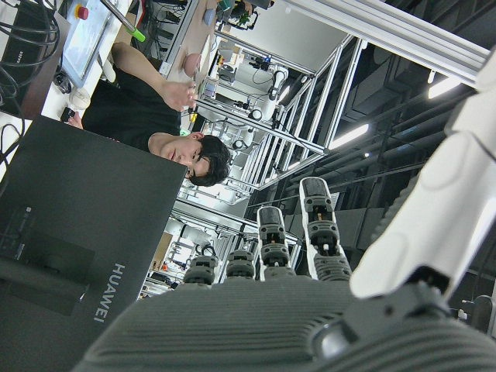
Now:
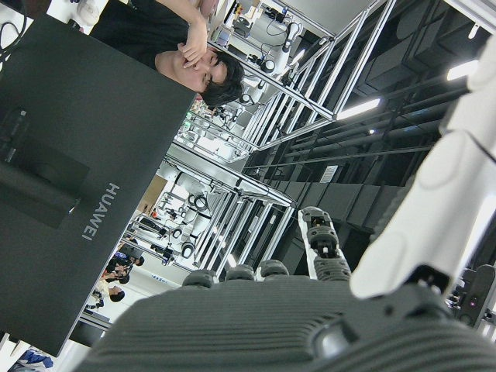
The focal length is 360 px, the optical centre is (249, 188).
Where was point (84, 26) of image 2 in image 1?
[78, 110]
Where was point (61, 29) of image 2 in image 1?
[56, 127]
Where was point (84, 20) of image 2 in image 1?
[77, 106]
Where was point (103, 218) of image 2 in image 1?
[112, 298]
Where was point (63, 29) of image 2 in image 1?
[58, 126]
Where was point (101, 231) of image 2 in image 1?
[112, 311]
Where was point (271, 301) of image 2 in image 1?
on the gripper
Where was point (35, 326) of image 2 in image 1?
out of view
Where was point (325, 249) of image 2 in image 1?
on the gripper
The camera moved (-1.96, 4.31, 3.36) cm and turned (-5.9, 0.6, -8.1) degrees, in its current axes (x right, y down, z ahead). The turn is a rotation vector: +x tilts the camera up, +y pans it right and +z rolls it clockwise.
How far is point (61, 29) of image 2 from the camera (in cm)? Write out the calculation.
Same point in image 1: (56, 127)
Lens distortion: small
Corrected for the turn = (56, 127) rotated by (5.9, -0.6, 8.1) degrees = (59, 60)
Parallax in y = 60 - 29 = 31 px
Pixels from centre = 60 - 188 = -128 px
Depth = (focal length * move down - pixels from centre * move ahead) / parallax = (360 * 4.31 - (-128) * 3.36) / 31 = (1551.6 - (-430.08)) / 31 = 1981.68 / 31 = 63.9 cm
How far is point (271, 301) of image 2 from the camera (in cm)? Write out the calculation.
Same point in image 1: it moves with the camera, so can't triangulate
Depth by eye: about 9.0 cm
